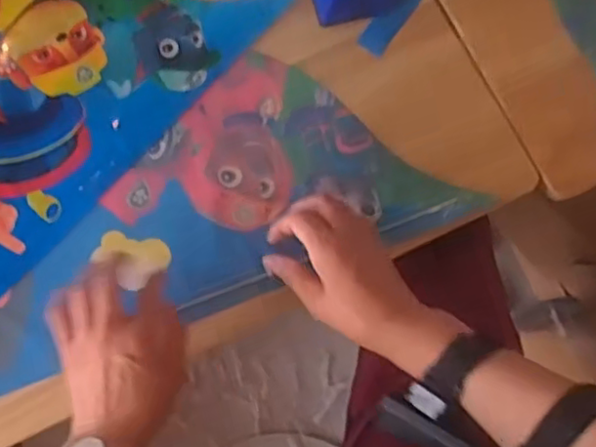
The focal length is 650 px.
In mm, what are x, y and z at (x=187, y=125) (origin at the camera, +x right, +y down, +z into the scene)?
(-110, -93, 617)

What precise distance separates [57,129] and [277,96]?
0.213m

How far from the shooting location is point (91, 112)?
60.3cm

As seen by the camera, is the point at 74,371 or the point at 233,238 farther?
the point at 233,238

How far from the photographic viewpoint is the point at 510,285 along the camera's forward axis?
1.230m

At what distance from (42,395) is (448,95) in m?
0.485

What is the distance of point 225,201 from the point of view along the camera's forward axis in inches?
23.88

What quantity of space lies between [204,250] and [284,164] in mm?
114

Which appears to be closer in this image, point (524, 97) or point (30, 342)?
point (30, 342)

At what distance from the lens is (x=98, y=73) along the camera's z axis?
2.015 feet

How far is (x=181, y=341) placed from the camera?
1.701 feet

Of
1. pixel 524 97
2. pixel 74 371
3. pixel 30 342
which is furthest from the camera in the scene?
pixel 524 97

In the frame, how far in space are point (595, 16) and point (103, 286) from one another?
554 mm

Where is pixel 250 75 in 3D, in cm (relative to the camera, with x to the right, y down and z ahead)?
(-5.1, -14.2, 63.5)

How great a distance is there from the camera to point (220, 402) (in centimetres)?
108.8

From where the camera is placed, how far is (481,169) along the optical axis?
67.7 centimetres

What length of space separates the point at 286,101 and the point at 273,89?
17mm

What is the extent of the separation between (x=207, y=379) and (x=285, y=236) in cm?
59.2

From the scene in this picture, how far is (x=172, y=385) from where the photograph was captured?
50.3 centimetres

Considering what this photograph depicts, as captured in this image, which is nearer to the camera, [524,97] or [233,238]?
[233,238]

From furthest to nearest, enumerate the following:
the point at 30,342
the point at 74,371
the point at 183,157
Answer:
the point at 183,157 → the point at 30,342 → the point at 74,371

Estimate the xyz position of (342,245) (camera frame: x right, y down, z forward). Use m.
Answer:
(0.031, 0.019, 0.537)

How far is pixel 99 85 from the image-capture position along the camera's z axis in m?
0.612
